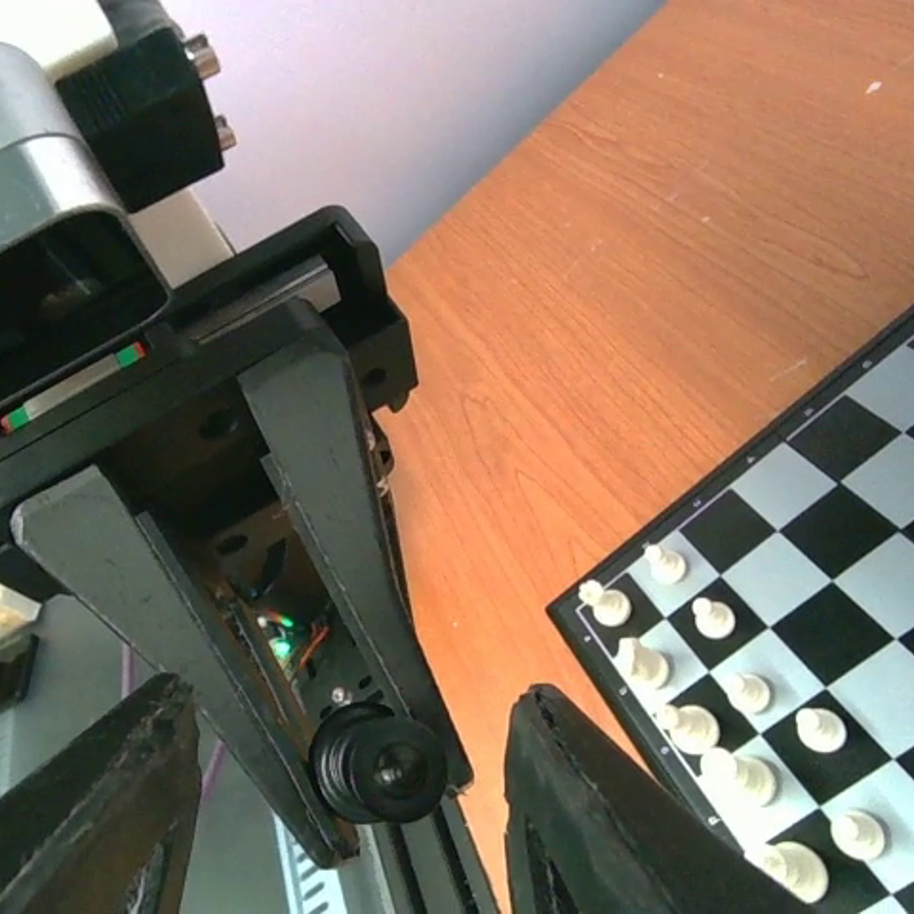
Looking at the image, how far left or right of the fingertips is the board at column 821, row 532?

right 20.0 cm

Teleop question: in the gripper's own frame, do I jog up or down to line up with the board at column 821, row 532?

down

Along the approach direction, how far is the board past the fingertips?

20.0 cm

